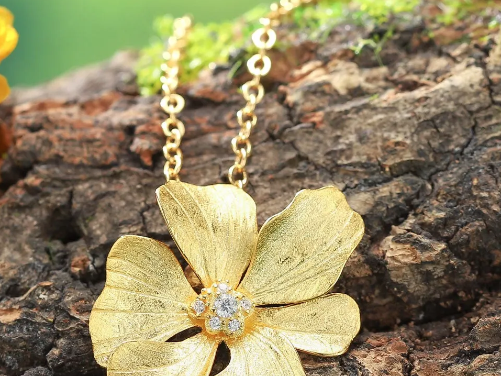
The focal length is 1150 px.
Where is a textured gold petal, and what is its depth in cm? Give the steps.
Position in the image: (138, 297)
Edges: (105, 364), (164, 245)
Size in pixels = √((164 - 105)² + (364 - 245)²) = 133 px
Physical size ≈ 1.3 cm
Depth = focal length · physical size / size in pixels = 1150 · 1.3 / 133 = 11.2 cm
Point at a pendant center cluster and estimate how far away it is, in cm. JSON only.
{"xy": [221, 310], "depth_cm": 10.9}
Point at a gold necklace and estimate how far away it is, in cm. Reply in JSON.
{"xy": [231, 275], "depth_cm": 11.2}
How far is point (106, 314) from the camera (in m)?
0.107
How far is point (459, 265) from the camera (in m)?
0.108
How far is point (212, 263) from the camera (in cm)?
11.1
